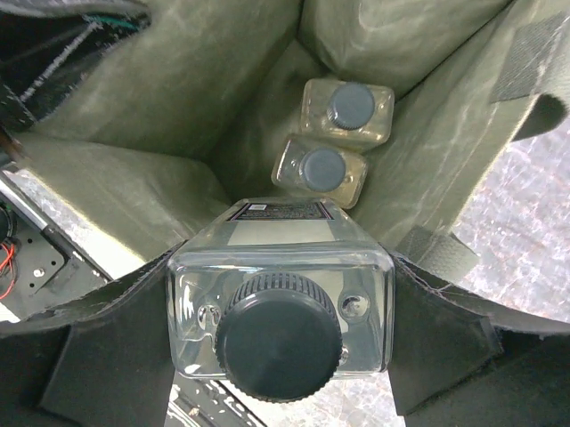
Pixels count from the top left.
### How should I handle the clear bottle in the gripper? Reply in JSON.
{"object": "clear bottle with dark cap", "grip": "hold it by its sides with gentle, even pressure", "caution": "avoid squeezing hard or twisting the cap"}

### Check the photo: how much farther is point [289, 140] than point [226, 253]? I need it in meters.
Around 0.179 m.

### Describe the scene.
A gripper holds a clear, squarish bottle with a dark grey cap above an open olive fabric bag. More clear containers with grey caps lie inside the bag. The bag sits on a mottled grey surface, with some dark equipment and wires at the left.

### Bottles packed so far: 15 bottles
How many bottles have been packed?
So far, 15 bottles have been packed.

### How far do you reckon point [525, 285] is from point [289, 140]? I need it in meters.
Around 0.399 m.

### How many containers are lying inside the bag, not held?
Two containers

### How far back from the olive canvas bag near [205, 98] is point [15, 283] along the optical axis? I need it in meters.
Around 0.133 m.

